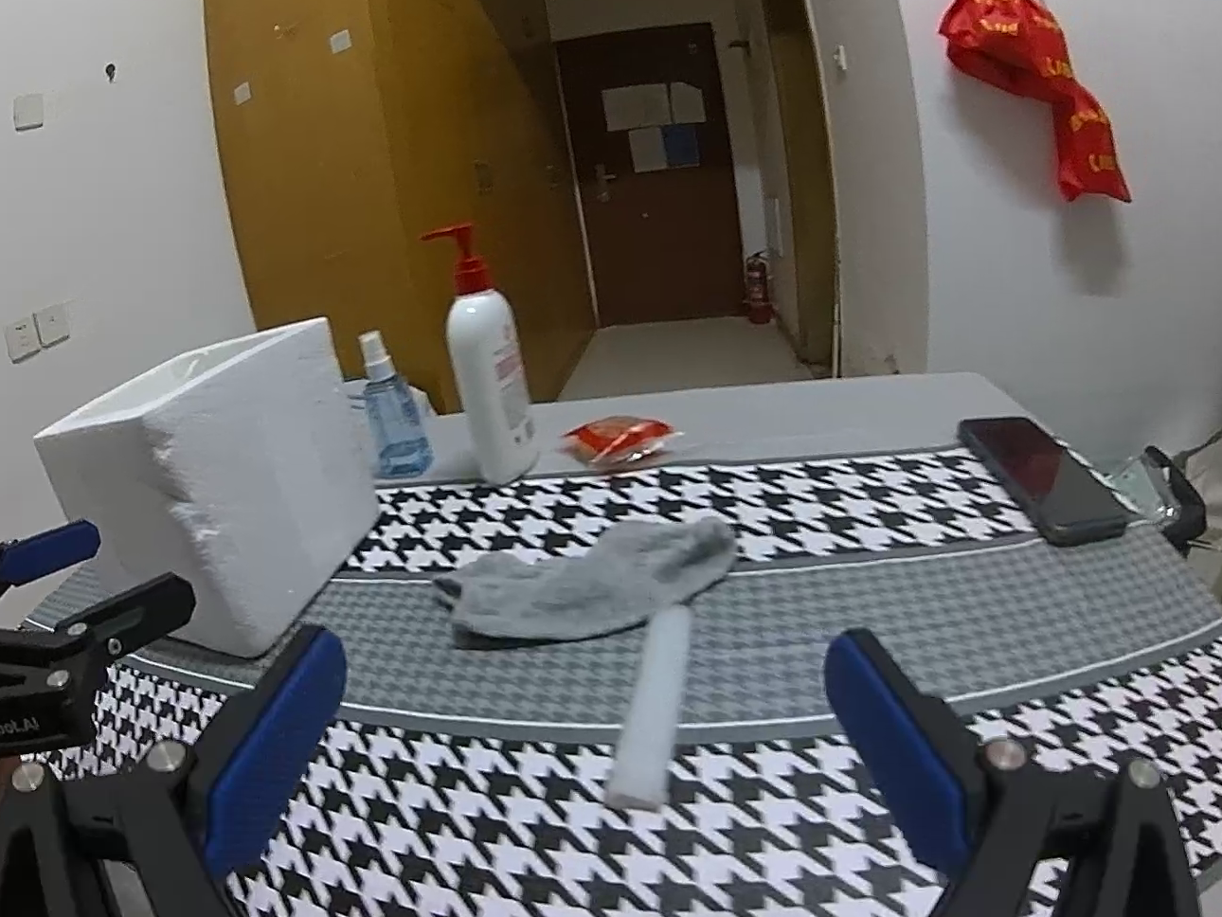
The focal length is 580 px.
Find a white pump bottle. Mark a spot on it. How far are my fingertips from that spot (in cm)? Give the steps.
Where the fingertips would meet: pixel (588, 623), depth: about 12.9 cm
White pump bottle: pixel (490, 397), depth: about 42.4 cm
Ahead = object depth - fingertip depth = 42.4 - 12.9 = 29.5 cm
Right of the fingertips: about -7.0 cm
Down from the fingertips: about -8.6 cm
Distance = sqrt(ahead^2 + right^2 + down^2) = sqrt(29.5^2 + (-7.0)^2 + (-8.6)^2) = 31.5 cm
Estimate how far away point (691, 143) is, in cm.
333.5
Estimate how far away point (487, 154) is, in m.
2.003
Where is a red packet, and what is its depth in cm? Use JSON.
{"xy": [618, 436], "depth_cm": 44.9}
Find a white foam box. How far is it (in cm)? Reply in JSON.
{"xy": [223, 482], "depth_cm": 27.8}
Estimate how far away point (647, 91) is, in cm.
321.7
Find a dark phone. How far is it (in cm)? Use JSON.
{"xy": [1041, 476], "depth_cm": 31.2}
